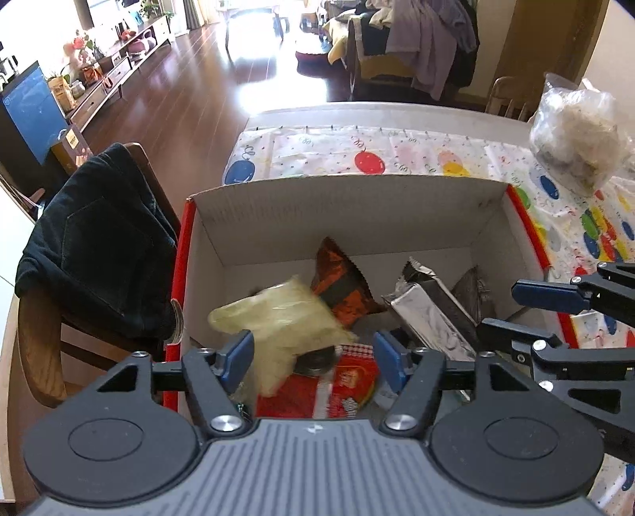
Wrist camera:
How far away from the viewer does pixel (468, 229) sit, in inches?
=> 10.8 inches
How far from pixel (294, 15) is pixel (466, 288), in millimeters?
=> 3958 millimeters
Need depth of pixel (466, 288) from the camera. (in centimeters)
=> 25.2 centimeters
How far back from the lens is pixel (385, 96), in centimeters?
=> 169.3 centimeters
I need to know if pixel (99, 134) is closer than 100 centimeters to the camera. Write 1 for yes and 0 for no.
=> 0
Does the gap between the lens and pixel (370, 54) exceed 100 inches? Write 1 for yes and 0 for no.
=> 0
